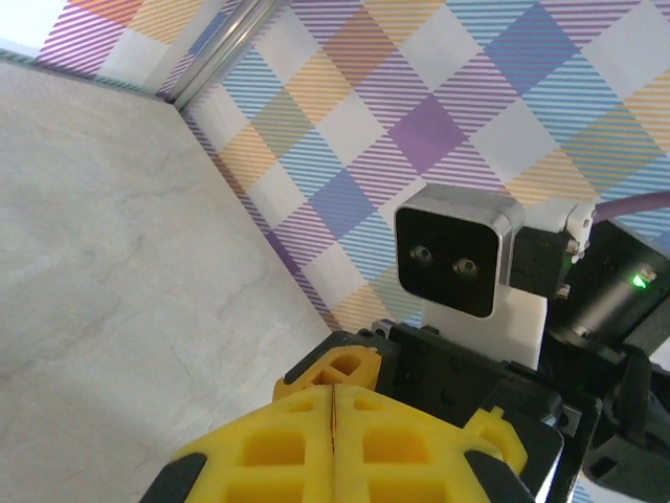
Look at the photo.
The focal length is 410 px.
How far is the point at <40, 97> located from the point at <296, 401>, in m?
Approximately 0.547 m
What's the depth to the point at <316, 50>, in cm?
Approximately 66.5 cm
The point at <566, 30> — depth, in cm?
Approximately 54.5 cm
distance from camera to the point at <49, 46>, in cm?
Approximately 51.0 cm
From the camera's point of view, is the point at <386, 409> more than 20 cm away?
No
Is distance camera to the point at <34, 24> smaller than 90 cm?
Yes
